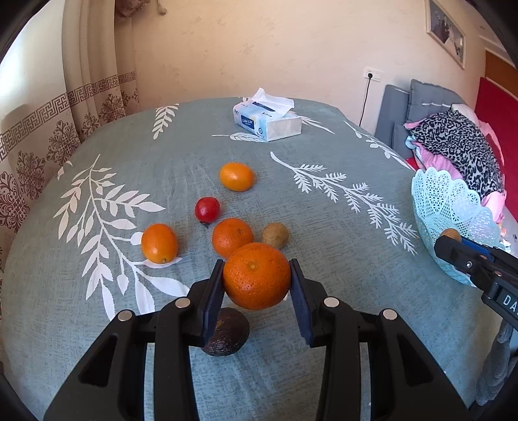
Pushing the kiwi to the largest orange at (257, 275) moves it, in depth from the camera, closer
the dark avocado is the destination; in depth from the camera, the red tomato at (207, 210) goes closer
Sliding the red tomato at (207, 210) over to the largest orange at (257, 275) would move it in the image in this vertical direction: down.
